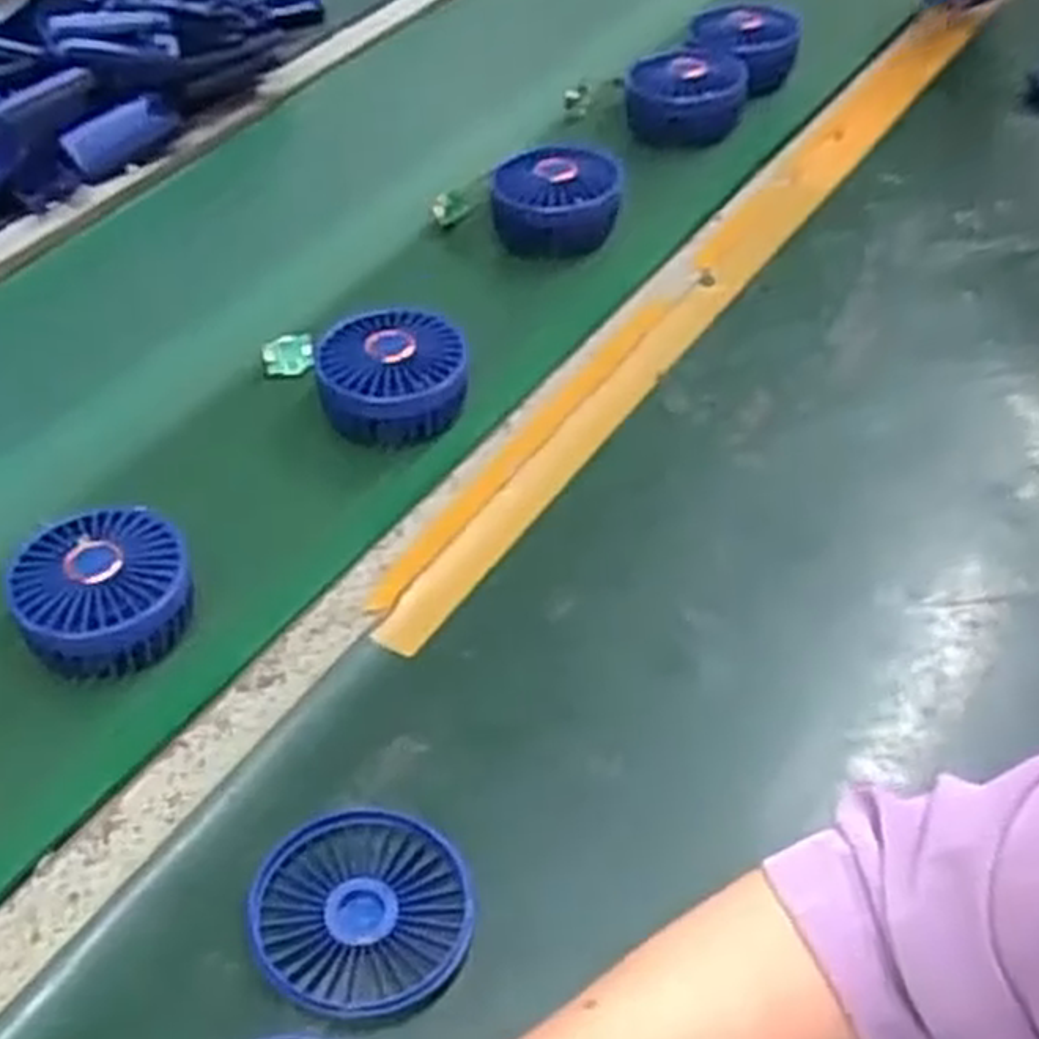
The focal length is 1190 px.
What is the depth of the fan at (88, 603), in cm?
59.1
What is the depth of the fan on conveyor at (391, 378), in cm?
70.2
